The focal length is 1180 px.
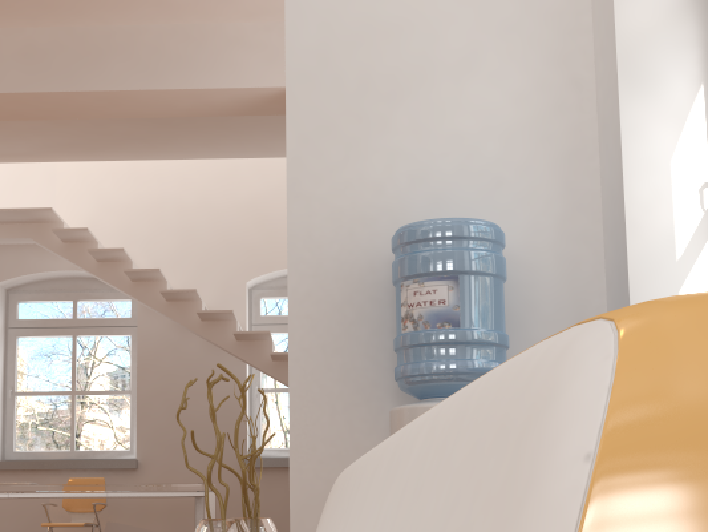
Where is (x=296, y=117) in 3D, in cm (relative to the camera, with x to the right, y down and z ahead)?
(-21, -54, 430)

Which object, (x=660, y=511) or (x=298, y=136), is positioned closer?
(x=660, y=511)

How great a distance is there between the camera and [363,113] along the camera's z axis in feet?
14.2

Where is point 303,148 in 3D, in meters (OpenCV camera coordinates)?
(-0.18, -0.42, 4.28)

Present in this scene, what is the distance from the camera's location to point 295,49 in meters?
4.35

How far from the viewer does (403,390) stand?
385cm

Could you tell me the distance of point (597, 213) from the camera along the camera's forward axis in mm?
4258

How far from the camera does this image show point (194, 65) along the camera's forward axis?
22.7 feet

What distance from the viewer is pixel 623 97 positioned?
402 cm

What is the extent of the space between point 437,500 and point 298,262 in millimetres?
3690

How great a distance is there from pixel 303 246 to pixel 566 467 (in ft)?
12.8

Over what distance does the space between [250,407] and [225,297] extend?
3.47 feet

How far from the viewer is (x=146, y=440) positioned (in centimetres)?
1037

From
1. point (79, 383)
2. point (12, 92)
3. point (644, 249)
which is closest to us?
point (644, 249)

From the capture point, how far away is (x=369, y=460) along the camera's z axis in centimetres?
119

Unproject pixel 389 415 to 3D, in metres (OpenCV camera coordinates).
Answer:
(0.12, 0.49, 3.84)

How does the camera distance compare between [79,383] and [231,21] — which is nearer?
[231,21]

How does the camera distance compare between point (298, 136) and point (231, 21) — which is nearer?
point (298, 136)

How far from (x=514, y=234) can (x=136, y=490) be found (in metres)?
4.88

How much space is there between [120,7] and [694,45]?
369 cm

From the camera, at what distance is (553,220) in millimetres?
4248

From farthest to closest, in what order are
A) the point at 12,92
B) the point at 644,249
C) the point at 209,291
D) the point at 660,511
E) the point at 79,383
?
the point at 79,383
the point at 209,291
the point at 12,92
the point at 644,249
the point at 660,511

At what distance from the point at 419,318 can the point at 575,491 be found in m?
3.46
